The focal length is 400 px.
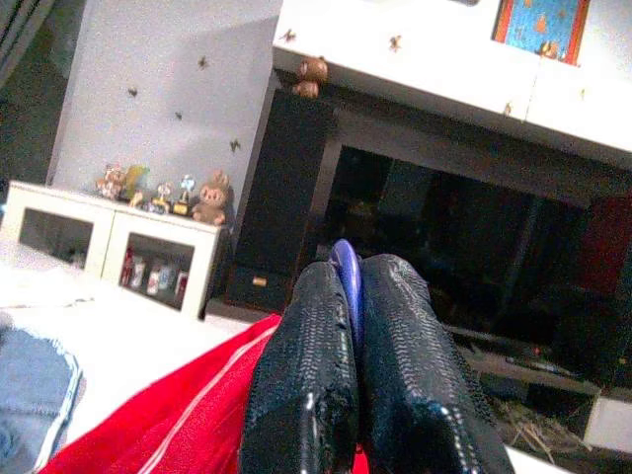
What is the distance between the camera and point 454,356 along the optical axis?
6.2 centimetres

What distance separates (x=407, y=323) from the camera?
66mm

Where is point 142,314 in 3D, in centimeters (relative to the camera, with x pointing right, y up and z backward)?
(-38.1, -17.8, -87.3)

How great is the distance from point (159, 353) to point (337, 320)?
72.1 centimetres

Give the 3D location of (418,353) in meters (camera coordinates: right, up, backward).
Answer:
(0.016, -0.018, -0.061)

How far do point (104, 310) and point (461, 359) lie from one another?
0.933 m

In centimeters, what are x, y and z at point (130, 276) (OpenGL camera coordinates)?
(-67.7, -15.6, -145.3)

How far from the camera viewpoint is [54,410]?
1.535 ft

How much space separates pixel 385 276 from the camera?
0.081 m

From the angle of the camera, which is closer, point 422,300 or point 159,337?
point 422,300

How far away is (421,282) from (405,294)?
0.036 ft

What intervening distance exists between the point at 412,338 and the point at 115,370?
658 millimetres

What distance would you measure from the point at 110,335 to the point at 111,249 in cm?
72.2

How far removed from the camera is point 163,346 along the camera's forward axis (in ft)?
2.401

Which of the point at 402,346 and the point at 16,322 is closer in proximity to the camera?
the point at 402,346

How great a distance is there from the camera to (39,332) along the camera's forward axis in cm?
67.8

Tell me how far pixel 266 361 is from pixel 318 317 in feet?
0.036

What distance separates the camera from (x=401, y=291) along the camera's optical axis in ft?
0.248

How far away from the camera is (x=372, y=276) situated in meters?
0.082

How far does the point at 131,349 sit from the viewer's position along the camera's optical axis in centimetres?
69.1
